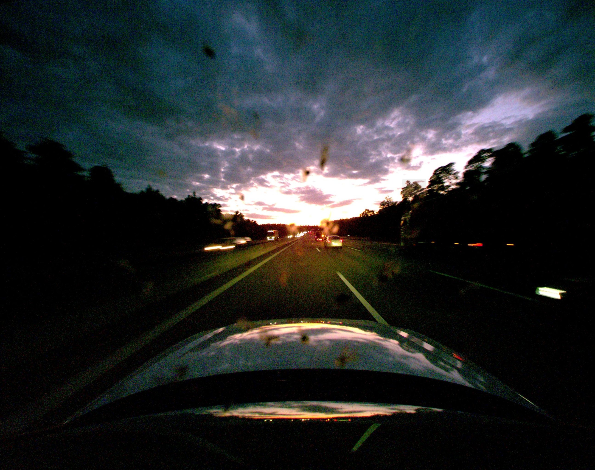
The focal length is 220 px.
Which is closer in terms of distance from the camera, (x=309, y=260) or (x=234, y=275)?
(x=234, y=275)

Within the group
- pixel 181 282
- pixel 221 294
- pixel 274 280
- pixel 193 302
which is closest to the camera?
pixel 193 302

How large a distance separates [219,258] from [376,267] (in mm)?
6989

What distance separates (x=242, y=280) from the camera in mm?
7617

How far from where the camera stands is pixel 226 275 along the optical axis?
8.56 meters

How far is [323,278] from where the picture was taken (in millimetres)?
7821

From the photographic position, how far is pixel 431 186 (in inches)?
2642

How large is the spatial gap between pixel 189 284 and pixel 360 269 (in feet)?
21.5

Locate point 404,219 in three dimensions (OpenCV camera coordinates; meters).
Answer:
(9.59, -1.27, 20.78)

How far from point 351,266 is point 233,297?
6.41 m

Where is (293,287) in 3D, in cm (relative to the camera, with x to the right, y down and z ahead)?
(-25, 154, 641)

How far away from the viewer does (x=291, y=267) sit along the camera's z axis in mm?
10294

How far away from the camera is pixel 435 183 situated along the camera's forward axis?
2629 inches

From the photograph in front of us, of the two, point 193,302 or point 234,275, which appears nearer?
point 193,302

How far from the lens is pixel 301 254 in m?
17.2

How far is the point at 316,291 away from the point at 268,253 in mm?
12649

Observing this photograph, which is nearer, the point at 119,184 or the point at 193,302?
the point at 193,302

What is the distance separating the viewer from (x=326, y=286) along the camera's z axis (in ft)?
21.4

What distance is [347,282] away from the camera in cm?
708

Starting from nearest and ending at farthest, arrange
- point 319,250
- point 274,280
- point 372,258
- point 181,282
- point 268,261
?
point 181,282 → point 274,280 → point 268,261 → point 372,258 → point 319,250

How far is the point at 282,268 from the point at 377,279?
4448mm

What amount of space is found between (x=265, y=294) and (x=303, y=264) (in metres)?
5.60

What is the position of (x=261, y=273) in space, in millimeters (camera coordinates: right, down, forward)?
(-1622, 1566, 8916)
